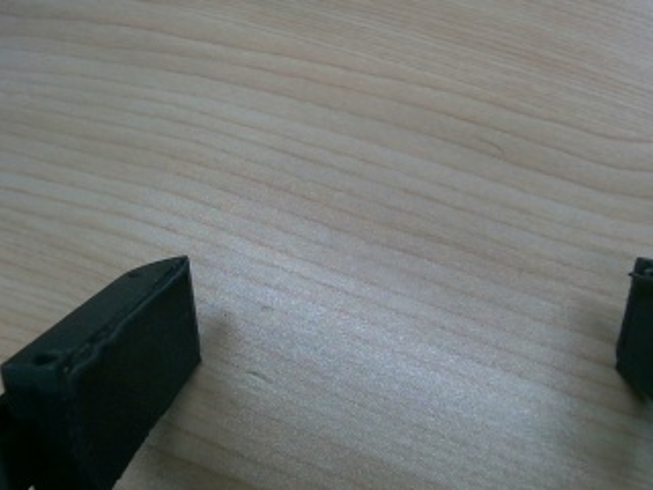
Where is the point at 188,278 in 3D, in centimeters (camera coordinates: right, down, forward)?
(-2.5, 0.6, 8.3)

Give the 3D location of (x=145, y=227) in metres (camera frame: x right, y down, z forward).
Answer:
(-0.045, -0.004, 0.116)

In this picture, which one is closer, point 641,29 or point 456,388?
point 456,388

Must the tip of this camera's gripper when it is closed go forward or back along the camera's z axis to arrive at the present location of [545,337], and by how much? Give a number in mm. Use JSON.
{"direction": "back", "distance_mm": 17}

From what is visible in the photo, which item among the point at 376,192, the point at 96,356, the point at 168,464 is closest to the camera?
the point at 96,356

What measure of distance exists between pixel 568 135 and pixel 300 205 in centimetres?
7.6

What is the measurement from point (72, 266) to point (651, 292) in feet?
0.404

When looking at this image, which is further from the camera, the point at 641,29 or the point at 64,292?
the point at 641,29

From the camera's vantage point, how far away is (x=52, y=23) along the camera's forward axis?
155 millimetres

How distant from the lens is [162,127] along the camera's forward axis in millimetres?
130

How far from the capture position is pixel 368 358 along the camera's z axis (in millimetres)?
96

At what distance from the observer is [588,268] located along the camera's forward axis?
0.328ft

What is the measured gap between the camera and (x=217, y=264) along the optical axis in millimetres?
109

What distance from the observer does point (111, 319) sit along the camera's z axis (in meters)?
0.065

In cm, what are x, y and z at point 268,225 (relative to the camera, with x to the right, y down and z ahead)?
(-1.4, -0.5, 11.3)

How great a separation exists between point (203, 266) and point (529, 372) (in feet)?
0.256

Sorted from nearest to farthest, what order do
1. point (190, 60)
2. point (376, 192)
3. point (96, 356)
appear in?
point (96, 356) < point (376, 192) < point (190, 60)

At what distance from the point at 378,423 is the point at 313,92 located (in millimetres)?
93

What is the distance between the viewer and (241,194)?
11.8cm

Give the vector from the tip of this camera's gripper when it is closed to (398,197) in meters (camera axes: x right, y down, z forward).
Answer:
(0.000, -0.019, 0.002)

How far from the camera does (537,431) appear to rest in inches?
3.37

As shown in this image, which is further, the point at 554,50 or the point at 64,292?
the point at 554,50

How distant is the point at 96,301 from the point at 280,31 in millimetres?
109

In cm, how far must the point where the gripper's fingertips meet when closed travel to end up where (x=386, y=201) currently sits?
1.8

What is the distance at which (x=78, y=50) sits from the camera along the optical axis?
0.486 feet

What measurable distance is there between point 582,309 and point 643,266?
26 mm

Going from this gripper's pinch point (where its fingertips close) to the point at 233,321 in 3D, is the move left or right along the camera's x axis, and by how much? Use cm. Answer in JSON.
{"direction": "left", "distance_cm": 4.0}
